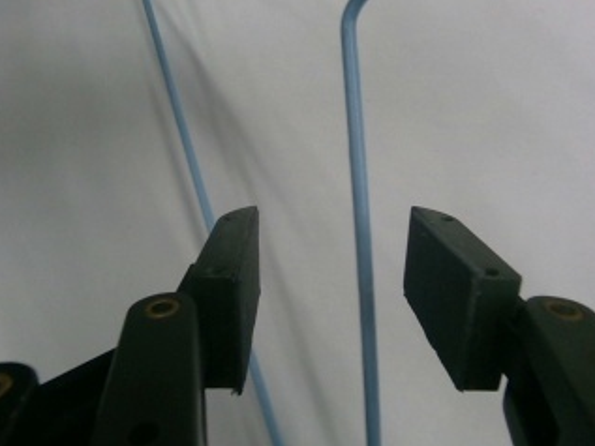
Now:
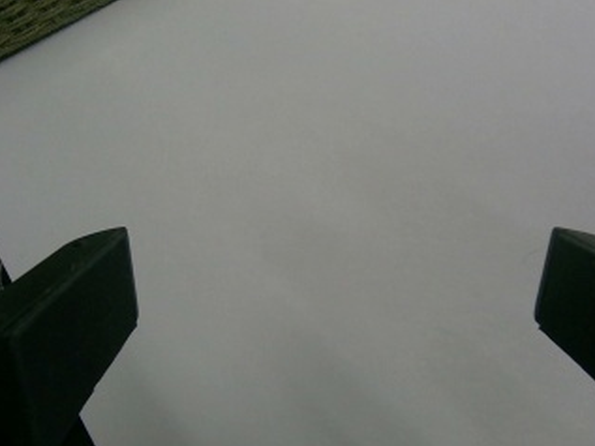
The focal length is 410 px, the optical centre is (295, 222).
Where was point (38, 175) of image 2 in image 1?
out of view
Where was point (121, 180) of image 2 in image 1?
[0, 259]
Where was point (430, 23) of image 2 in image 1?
[461, 110]
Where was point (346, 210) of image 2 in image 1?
[281, 389]
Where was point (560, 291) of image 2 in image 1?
on the gripper
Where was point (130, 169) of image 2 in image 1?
[16, 243]
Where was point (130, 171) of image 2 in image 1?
[15, 247]
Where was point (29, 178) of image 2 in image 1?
out of view
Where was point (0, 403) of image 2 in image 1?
on the gripper
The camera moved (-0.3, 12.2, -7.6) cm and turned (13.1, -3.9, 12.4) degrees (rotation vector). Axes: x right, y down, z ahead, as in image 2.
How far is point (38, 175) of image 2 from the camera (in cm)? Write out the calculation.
Match in image 1: out of view, so can't triangulate
Depth by eye ≈ 28.7 cm
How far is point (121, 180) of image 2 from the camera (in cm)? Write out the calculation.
Match in image 1: (0, 259)
Lens distortion: small
Without the rotation = (0, 259) rotated by (-13.1, 3.9, -12.4) degrees = (48, 415)
Shift in y = 415 − 180 = 235 px
Pixels from centre = 415 − 222 = 193 px
Depth = (focal length × move down − pixels from centre × move ahead) ÷ shift = (410 × 12.2 − 193 × (-7.6)) ÷ 235 = (5002 − (-1466.8)) ÷ 235 = 6468.8 ÷ 235 = 27.5 cm
